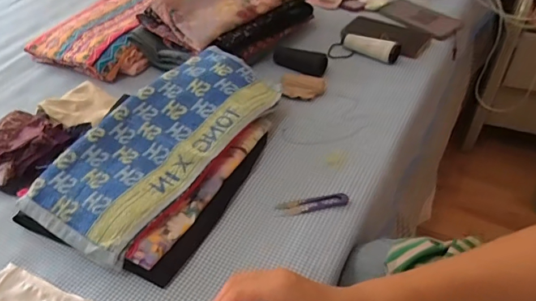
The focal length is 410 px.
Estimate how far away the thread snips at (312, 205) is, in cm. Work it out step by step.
Edge pixels: (278, 211), (349, 198)
Actual size ~ 10.2 cm
Size in the image = sqrt((349 - 278)**2 + (211 - 198)**2) = 72 px
Distance = focal length * actual size / size in the image = 410 * 10.2 / 72 = 58.1 cm
